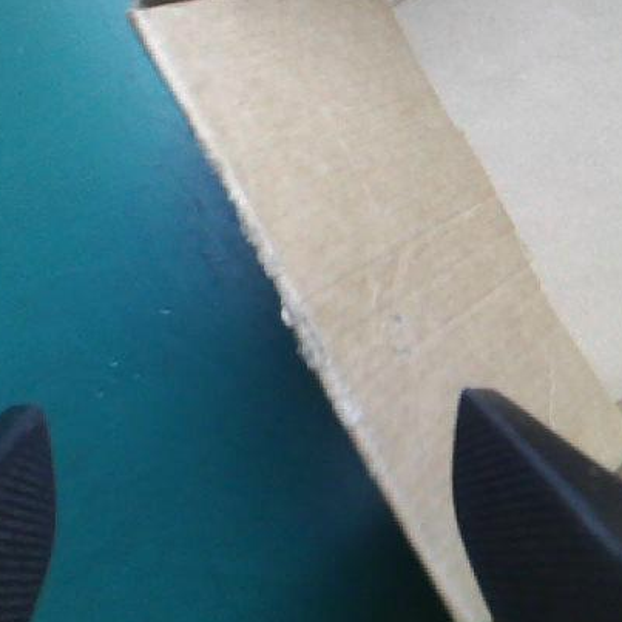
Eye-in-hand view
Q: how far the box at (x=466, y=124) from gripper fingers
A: 19.6 centimeters
